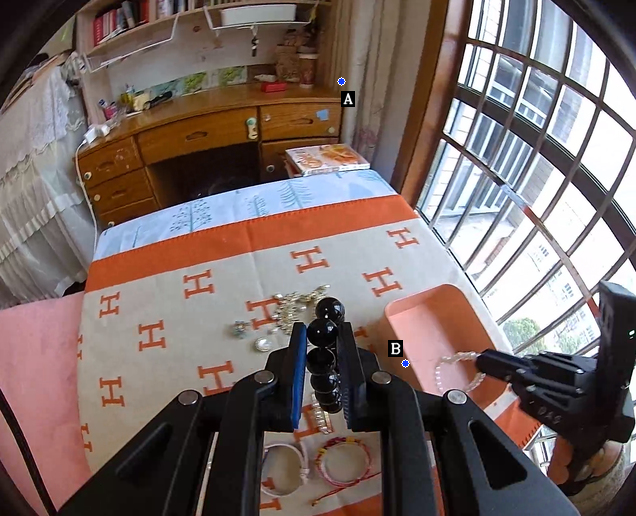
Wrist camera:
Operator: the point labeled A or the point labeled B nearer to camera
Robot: Should be the point labeled B.
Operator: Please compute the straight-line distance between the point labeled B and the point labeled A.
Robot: About 100.9 centimetres apart.
